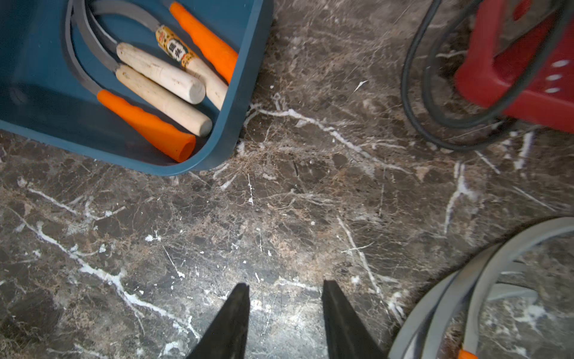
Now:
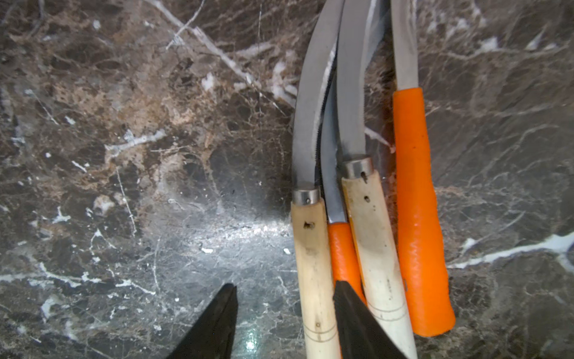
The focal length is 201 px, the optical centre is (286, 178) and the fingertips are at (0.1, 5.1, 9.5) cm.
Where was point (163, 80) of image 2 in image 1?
[331, 264]
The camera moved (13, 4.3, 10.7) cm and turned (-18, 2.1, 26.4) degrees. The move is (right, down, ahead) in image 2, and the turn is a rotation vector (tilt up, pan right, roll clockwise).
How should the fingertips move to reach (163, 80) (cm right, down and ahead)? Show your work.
Same point in image 1: (331, 264)
Lens distortion: small
Corrected for the turn = (331, 264) rotated by (18, -2.1, -26.4) degrees = (338, 173)
Parallax in x = 338 - 163 = 175 px
Pixels from centre = 338 - 286 = 52 px
Depth = (focal length · move right - pixels from centre · move ahead) / parallax = (201 · 13 - 52 · 10.7) / 175 = (2613 - 556.4) / 175 = 2056.6 / 175 = 11.8 cm
Right of the camera ≈ -7.3 cm
Down from the camera ≈ -5.3 cm
From the fingertips = (right, down, depth) - fingertips = (-7.3, -5.3, 11.8) - (0.1, 5.1, 9.5) = (-7.4, -10.4, 2.3) cm
Between the fingers? no
